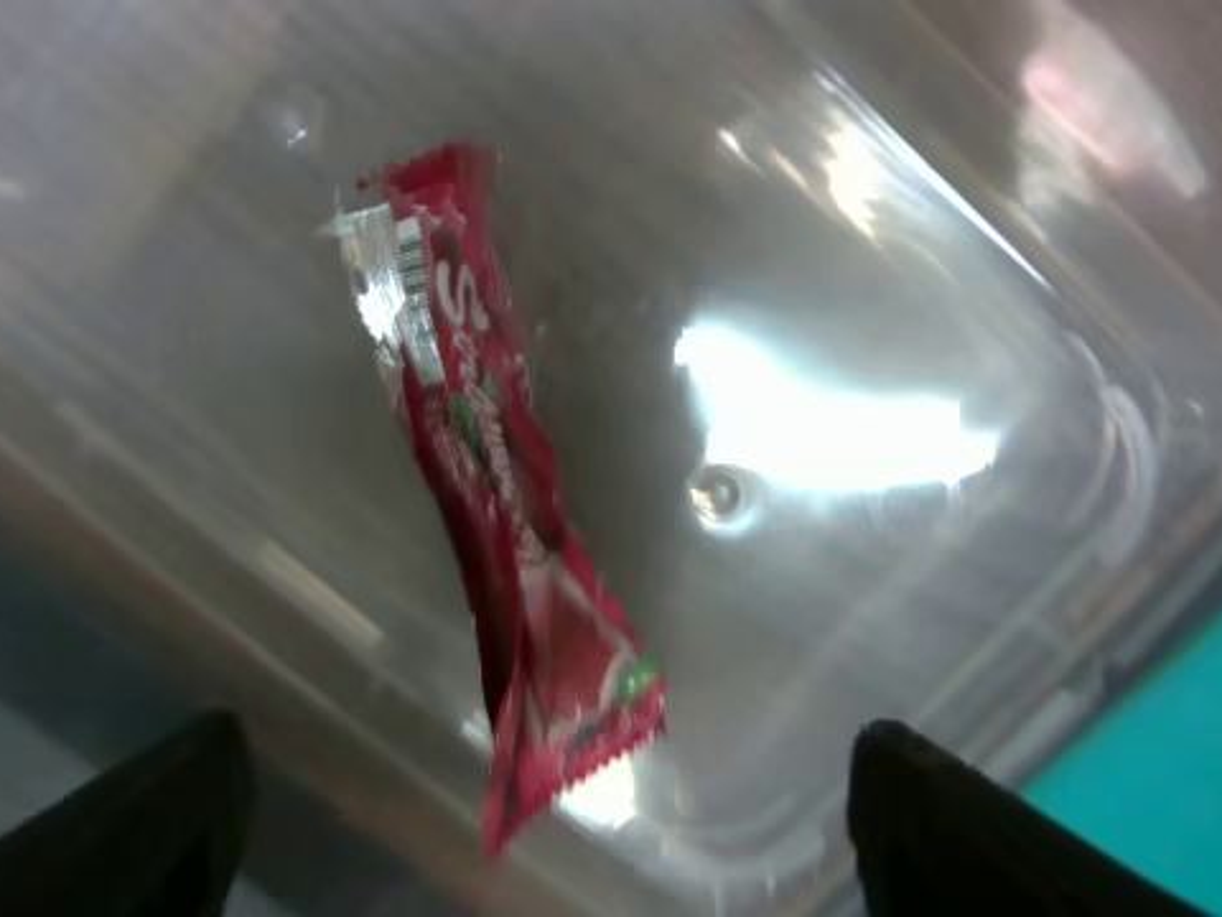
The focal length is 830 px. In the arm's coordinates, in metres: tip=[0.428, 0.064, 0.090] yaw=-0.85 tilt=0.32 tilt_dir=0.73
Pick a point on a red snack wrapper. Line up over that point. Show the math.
Red snack wrapper: pixel (502, 561)
Spot straight below the gripper: (550, 604)
Offset right in the image ≈ -0.009 m
Offset up in the image ≈ 0.009 m
Image right, in the arm's axes = (cos(yaw), sin(yaw)) = (cos(-0.85), sin(-0.85)) = (0.660, -0.751)
Image up, in the arm's axes = (-sin(yaw), cos(yaw)) = (0.751, 0.660)
Move = offset right × image right + offset up × image up = -0.009 × (0.660, -0.751) + 0.009 × (0.751, 0.660) = (0.001, 0.013) m
New position = tip + move = (0.428, 0.064) + (0.001, 0.013) = (0.429, 0.077) m
Length of the move = √(0.001² + 0.013²) = 0.013 m
Lined up before the move (within 0.02 m)? 0.013 < 0.02, so yes
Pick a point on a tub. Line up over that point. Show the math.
Tub: pixel (1065, 383)
Spot straight below the gripper: (550, 604)
Offset right in the image ≈ 0.111 m
Offset up in the image ≈ 0.041 m
Image right, in the arm's axes = (cos(yaw), sin(yaw)) = (cos(-0.85), sin(-0.85)) = (0.660, -0.751)
Image up, in the arm's axes = (-sin(yaw), cos(yaw)) = (0.751, 0.660)
Move = offset right × image right + offset up × image up = 0.111 × (0.660, -0.751) + 0.041 × (0.751, 0.660) = (0.104, -0.056) m
New position = tip + move = (0.428, 0.064) + (0.104, -0.056) = (0.532, 0.008) m
Length of the move = √(0.104² + (-0.056)²) = 0.118 m
Lined up before the move (within 0.02 m)? 0.118 ≥ 0.02, so no
